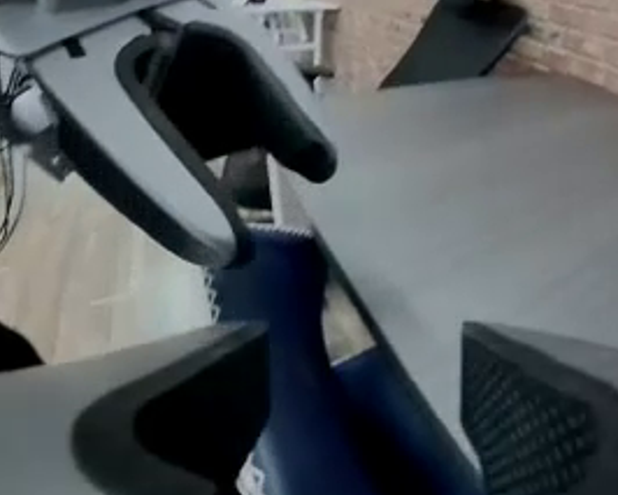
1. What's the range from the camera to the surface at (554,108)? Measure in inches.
19.5 in.
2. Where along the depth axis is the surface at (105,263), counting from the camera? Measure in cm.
130.9 cm.
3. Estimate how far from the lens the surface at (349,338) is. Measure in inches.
41.7 in.
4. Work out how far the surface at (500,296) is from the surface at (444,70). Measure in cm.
74.2 cm.
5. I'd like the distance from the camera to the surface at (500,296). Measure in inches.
9.7 in.
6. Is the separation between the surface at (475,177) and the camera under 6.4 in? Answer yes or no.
No.
